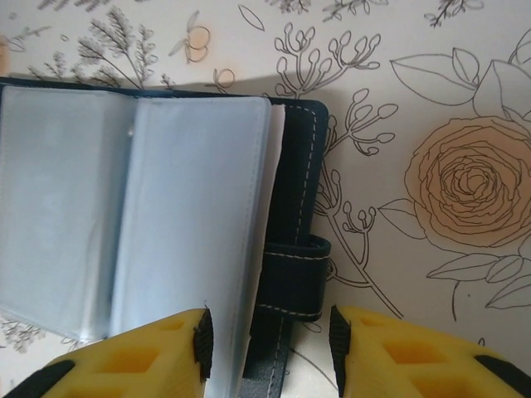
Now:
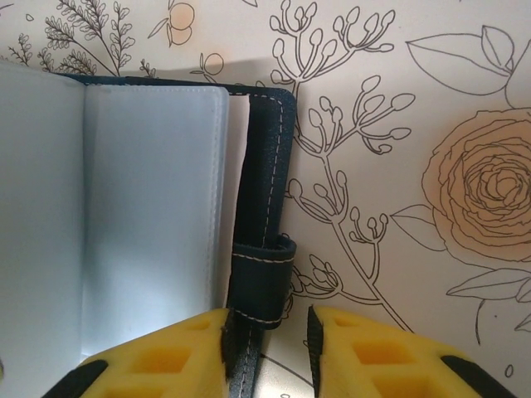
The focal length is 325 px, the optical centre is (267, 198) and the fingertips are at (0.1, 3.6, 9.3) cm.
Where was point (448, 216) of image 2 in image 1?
[427, 209]
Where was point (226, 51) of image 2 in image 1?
[237, 68]
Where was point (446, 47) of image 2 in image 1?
[424, 65]
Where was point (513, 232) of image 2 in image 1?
[482, 222]
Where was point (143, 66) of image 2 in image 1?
[163, 80]
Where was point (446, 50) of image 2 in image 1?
[424, 67]
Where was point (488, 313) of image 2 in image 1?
[462, 292]
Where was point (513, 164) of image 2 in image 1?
[480, 163]
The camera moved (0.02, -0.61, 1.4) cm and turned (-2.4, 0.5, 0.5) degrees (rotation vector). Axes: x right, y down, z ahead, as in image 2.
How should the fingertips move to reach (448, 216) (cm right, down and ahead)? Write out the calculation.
In image 1: (427, 209)
Lens distortion: small
With the camera's turn undone = (427, 209) rotated by (2.4, -0.5, -0.5) degrees = (423, 194)
Shift in x = 423 - 448 = -25 px
Pixels from centre = 423 - 267 = 156 px
Depth = (focal length · move right - pixels from centre · move ahead) / shift = (325 · 0.02 - 156 · 1.4) / (-25) = (6.5 - 218.4) / (-25) = -211.9 / (-25) = 8.5 cm
Right of the camera = (x - centre x) · depth / focal length = (448 - 267) · 8.5 / 325 = 4.7 cm
Down from the camera = (y - centre y) · depth / focal length = (216 - 198) · 8.5 / 325 = 0.5 cm
From the fingertips = (right, down, depth) - fingertips = (4.7, 0.5, 8.5) - (0.1, 3.6, 9.3) = (4.6, -3.1, -0.8) cm
If I closed now, would that point be between the fingertips? no
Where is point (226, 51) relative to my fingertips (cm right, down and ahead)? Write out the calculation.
In image 1: (237, 68)
Lens distortion: small
With the camera's turn undone = (237, 68) rotated by (2.4, -0.5, -0.5) degrees = (232, 52)
Shift in x = 232 - 226 = 6 px, too small to triangulate
Depth by eye ≈ 10.1 cm
Right of the camera = (x - centre x) · depth / focal length = (226 - 267) · 10.1 / 325 = -1.3 cm
Down from the camera = (y - centre y) · depth / focal length = (51 - 198) · 10.1 / 325 = -4.6 cm
From the fingertips = (right, down, depth) - fingertips = (-1.3, -4.6, 10.1) - (0.1, 3.6, 9.3) = (-1.4, -8.2, 0.8) cm
If I closed now, would that point be between the fingertips? no
